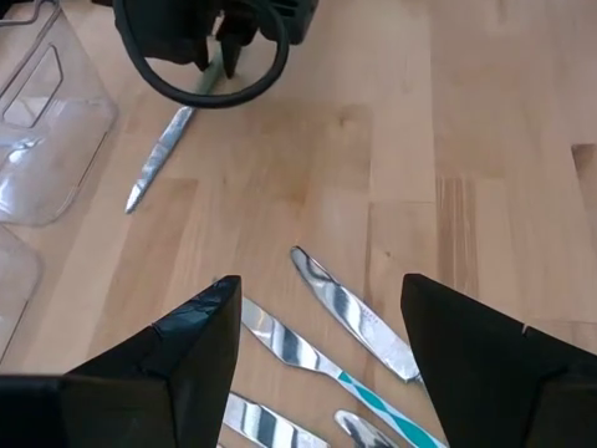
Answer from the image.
To get the pale bluish handle at (407, 428) out of the picture by the shortest sideways route, do I slide it right or left?
1) right 2) left
-> 1
After a horizontal flip of the picture, which one should I tell a viewer is the rightmost, the pale bluish handle at (407, 428) or the green-handled knife at (294, 350)?
1) the green-handled knife 2) the pale bluish handle
-> 1
